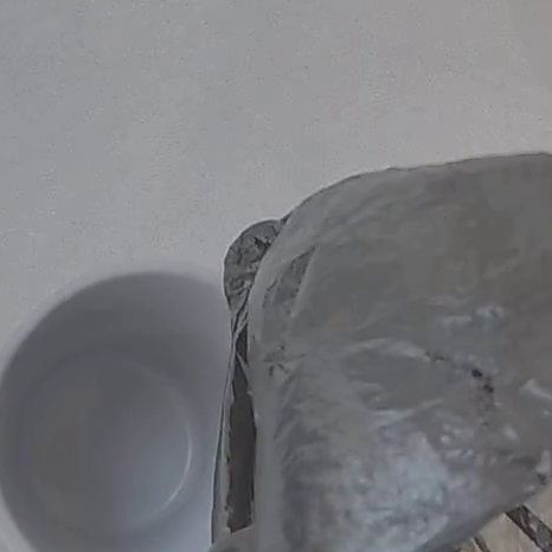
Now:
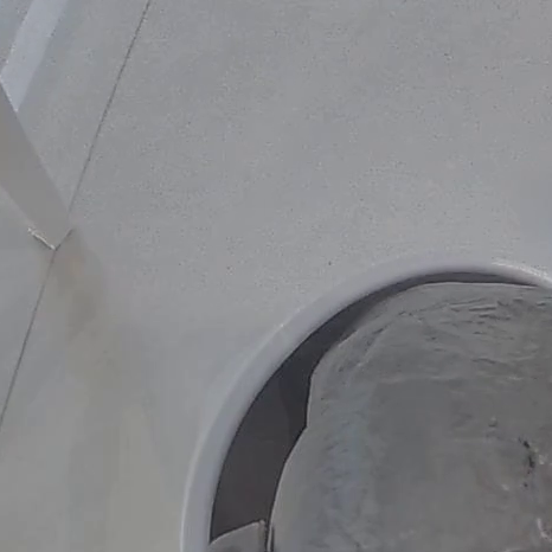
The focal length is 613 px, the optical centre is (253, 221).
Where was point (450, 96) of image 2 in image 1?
[198, 169]
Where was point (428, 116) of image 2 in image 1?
[180, 187]
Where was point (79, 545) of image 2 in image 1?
out of view
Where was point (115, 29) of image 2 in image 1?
out of view
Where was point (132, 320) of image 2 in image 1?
out of view
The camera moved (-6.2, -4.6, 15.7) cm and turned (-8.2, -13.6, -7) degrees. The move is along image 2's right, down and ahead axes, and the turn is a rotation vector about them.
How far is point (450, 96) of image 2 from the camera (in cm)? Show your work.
In image 1: (198, 169)
Lens distortion: too large to triangulate
Depth by eye ≈ 53.6 cm
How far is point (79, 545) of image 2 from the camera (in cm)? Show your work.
In image 1: out of view, so can't triangulate
Depth by eye ≈ 40.7 cm
